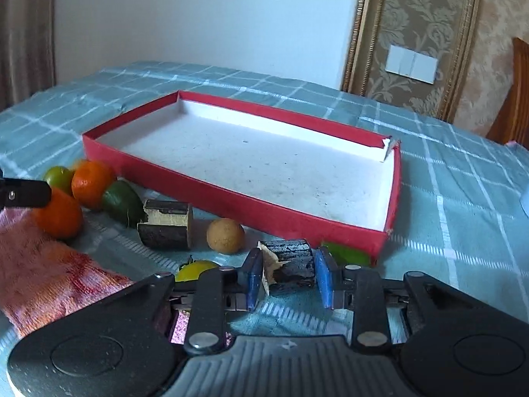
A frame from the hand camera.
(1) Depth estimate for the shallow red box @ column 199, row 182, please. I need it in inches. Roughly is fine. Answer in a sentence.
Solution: The depth of the shallow red box @ column 199, row 182 is 8 inches.
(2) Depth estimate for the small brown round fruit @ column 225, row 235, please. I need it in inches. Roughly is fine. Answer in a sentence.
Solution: The depth of the small brown round fruit @ column 225, row 235 is 7 inches.
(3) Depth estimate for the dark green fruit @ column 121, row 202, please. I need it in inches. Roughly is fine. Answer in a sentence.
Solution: The depth of the dark green fruit @ column 121, row 202 is 8 inches.
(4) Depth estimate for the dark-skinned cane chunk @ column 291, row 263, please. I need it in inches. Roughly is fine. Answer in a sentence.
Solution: The depth of the dark-skinned cane chunk @ column 291, row 263 is 5 inches.
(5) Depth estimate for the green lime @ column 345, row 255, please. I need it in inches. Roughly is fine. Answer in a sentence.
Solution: The depth of the green lime @ column 345, row 255 is 8 inches.
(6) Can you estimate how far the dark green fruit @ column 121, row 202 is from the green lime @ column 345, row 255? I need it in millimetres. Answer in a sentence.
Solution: Measured point to point, the green lime @ column 345, row 255 and the dark green fruit @ column 121, row 202 are 173 millimetres apart.
